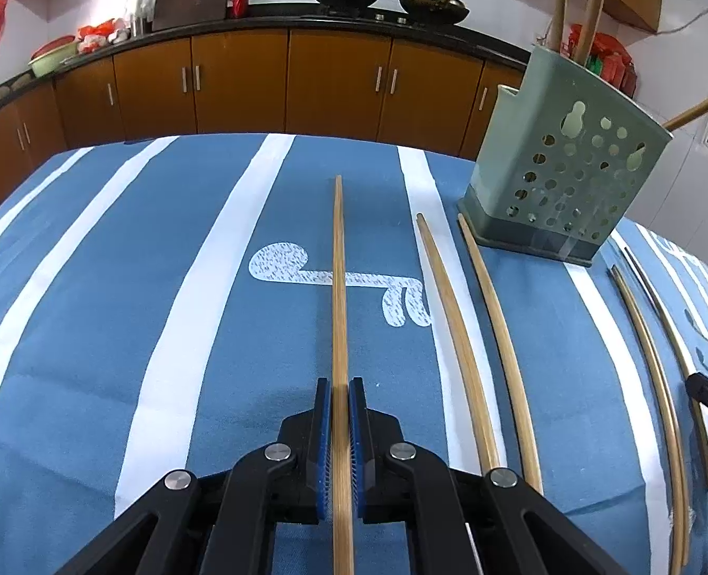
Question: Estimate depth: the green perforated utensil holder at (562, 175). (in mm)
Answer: 171

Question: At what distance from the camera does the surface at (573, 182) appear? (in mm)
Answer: 174

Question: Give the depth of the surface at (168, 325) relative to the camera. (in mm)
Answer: 138

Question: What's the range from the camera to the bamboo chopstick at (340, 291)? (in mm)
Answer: 162

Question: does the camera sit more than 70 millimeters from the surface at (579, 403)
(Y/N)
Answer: Y

